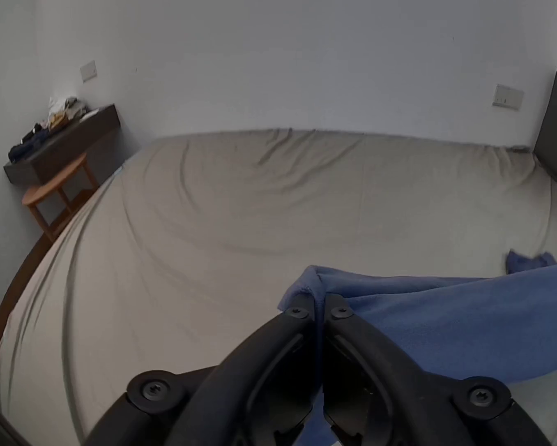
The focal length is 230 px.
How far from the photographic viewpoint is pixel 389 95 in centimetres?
74.1

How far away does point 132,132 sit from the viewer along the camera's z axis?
3.773 feet

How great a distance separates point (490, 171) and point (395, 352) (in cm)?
93.1

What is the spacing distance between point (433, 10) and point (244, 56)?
75.3 cm

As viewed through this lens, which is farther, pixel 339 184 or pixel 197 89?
pixel 197 89

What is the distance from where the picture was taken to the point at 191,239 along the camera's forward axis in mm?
561

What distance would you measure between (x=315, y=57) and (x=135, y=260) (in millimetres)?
879

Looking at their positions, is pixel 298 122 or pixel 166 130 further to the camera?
pixel 166 130

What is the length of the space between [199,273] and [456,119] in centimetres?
107.8

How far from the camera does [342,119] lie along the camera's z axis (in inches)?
34.03

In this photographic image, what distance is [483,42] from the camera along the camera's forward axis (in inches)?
17.74

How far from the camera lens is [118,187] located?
0.804 m

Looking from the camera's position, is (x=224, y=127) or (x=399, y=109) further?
(x=224, y=127)

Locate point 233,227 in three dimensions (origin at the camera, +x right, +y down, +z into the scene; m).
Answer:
(-0.110, 0.012, 0.573)

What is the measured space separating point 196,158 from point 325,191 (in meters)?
0.540

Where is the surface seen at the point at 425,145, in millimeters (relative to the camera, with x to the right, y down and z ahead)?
(579, -300, 763)

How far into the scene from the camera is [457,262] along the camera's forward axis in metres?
0.398

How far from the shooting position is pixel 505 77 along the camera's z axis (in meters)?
0.502

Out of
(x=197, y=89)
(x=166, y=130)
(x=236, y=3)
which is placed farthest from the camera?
(x=166, y=130)

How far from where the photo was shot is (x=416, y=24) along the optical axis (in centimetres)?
51.7

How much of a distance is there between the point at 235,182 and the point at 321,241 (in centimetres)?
34.5

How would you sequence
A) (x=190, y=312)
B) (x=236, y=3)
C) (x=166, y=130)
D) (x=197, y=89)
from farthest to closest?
(x=166, y=130) > (x=197, y=89) > (x=236, y=3) > (x=190, y=312)

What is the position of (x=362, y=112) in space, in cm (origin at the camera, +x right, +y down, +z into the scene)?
(32.9, -44.4, 81.9)
